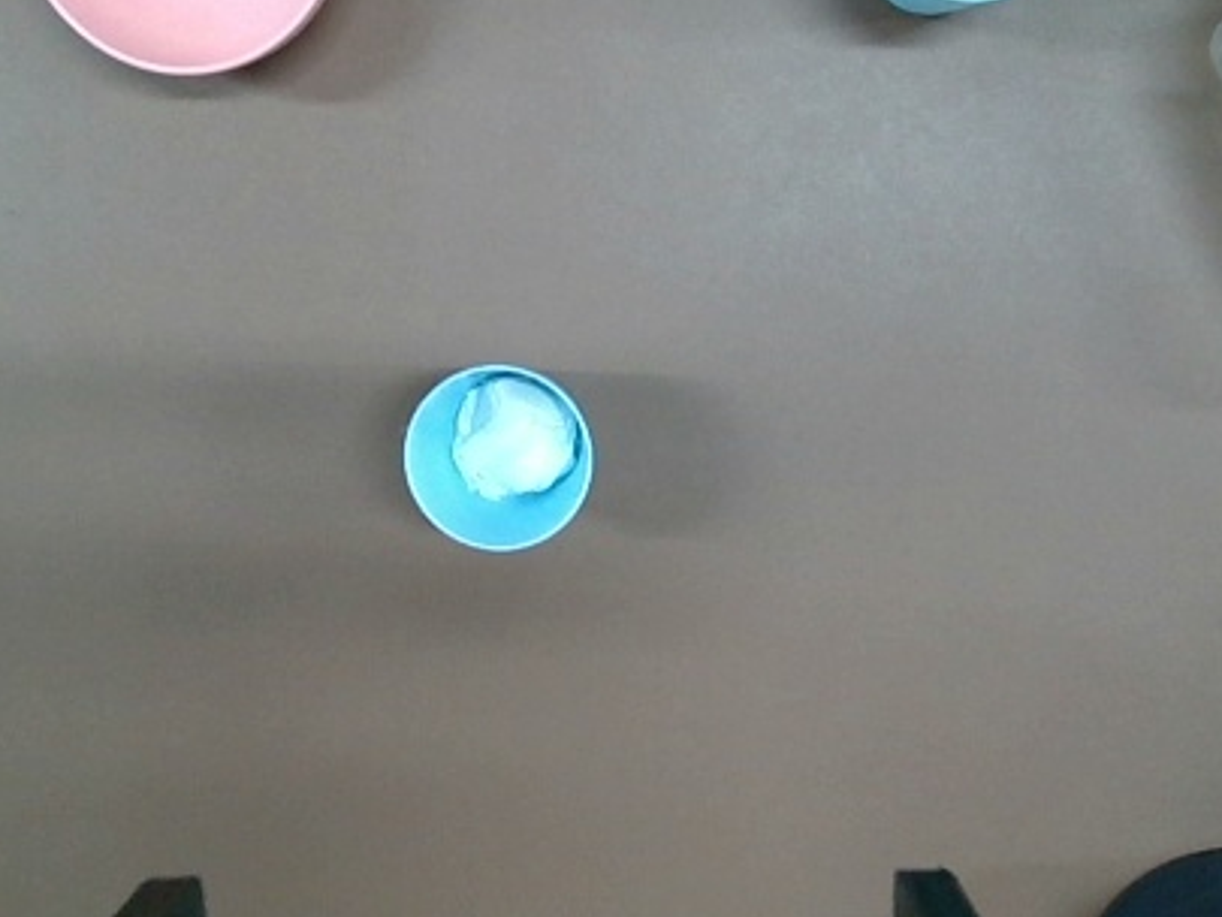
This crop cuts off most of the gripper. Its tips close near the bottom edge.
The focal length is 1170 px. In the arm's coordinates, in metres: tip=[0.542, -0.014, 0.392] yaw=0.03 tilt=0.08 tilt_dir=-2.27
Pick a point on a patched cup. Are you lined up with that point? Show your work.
Patched cup: at (499, 463)
Going straight down, the gripper lands at: (644, 443)
Offset right in the picture ≈ -0.067 m
Offset up in the picture ≈ -0.006 m
Picture right, in the arm's axes = (cos(yaw), sin(yaw)) = (cos(0.03), sin(0.03)) = (1.000, 0.030)
Picture up, in the arm's axes = (-sin(yaw), cos(yaw)) = (-0.030, 1.000)
Move = offset right × picture right + offset up × picture up = -0.067 × (1.000, 0.030) + (-0.006) × (-0.030, 1.000) = (-0.067, -0.008) m
Goal = tip + move = (0.542, -0.014) + (-0.067, -0.008) = (0.475, -0.022) m
Length of the move = √((-0.067)² + (-0.008)²) = 0.067 m
Lined up (within 0.02 m)? 0.067 ≥ 0.02, so no
